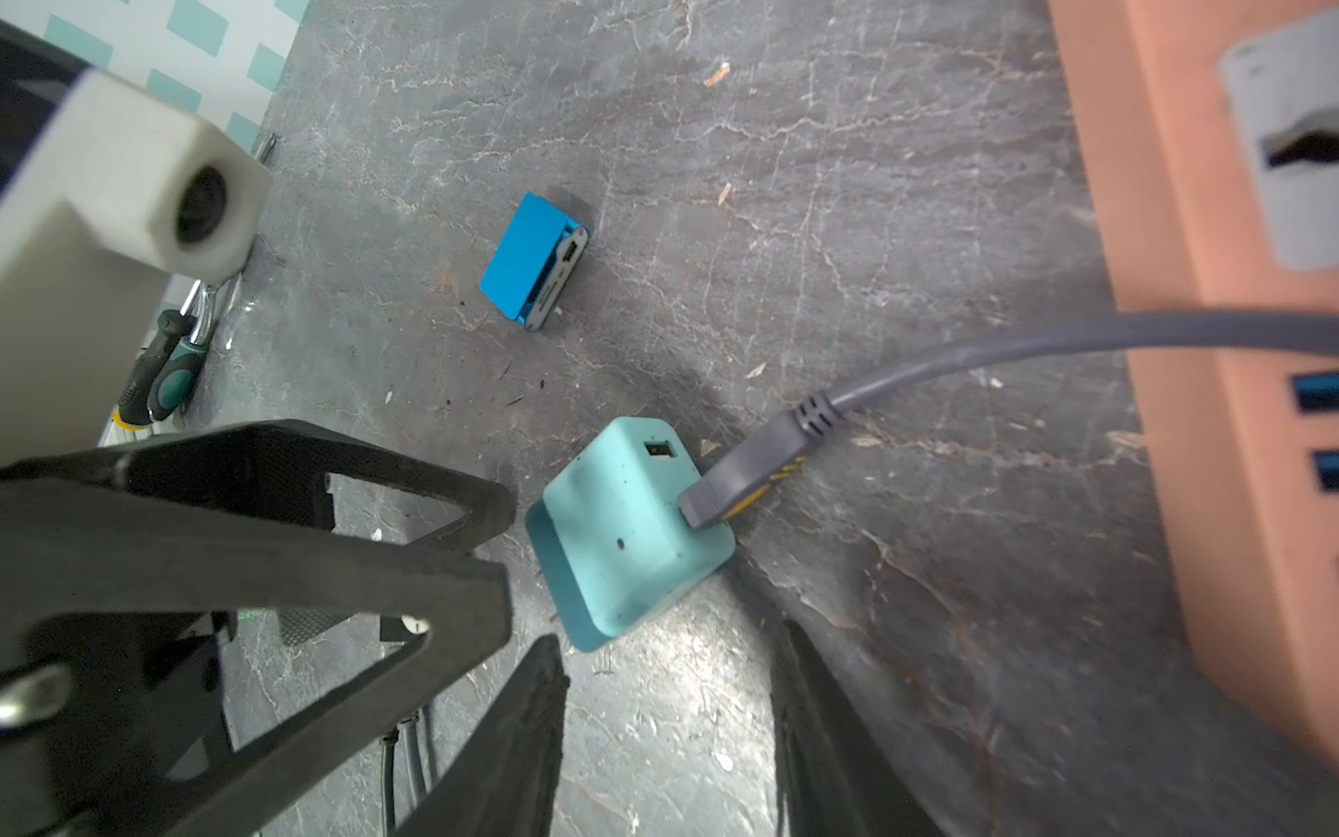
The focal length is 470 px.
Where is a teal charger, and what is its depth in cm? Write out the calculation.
Pixel: (621, 553)
Opposite edges: (578, 455), (664, 609)
Apparent size = √((664 - 578)² + (609 - 455)²) = 176 px
Real size ≈ 4.2 cm
Depth = focal length · real size / apparent size = 470 · 4.2 / 176 = 11.2 cm
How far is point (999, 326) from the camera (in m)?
0.106
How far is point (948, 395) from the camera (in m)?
0.110
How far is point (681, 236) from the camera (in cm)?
15.4
